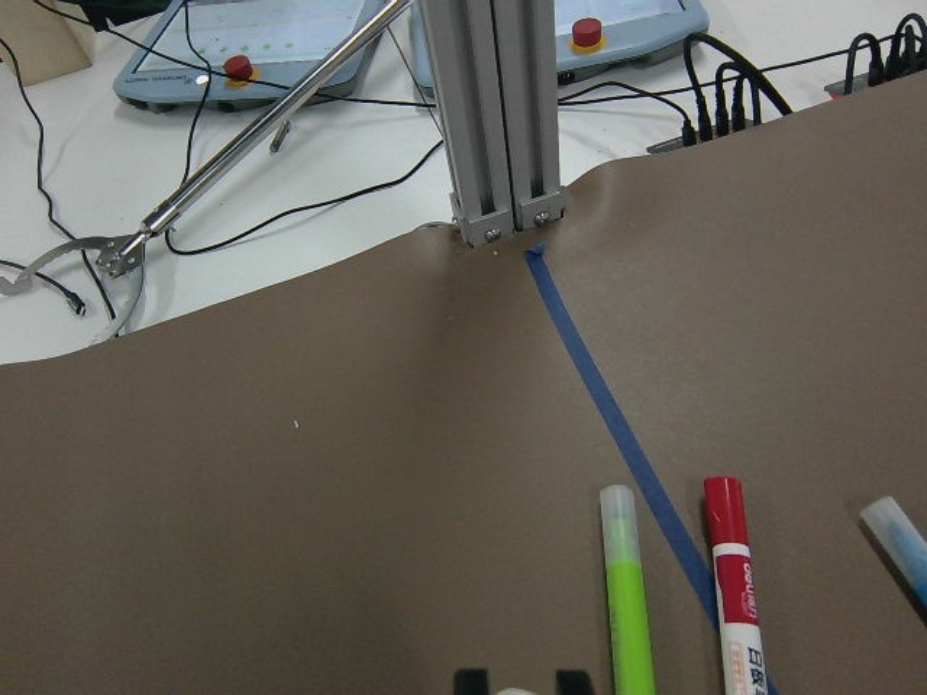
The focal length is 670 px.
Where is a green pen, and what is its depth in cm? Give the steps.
Position in the image: (632, 662)
Edge pixels: (607, 592), (643, 588)
Size in the image = √((643 − 607)² + (592 − 588)²) = 36 px
Physical size ≈ 1.5 cm
Distance = focal length × physical size / size in the image = 670 × 1.5 / 36 = 27.9 cm
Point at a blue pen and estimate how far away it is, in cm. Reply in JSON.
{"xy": [905, 546], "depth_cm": 27.8}
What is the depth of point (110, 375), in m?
0.41
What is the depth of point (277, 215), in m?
0.64
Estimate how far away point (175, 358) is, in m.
0.41
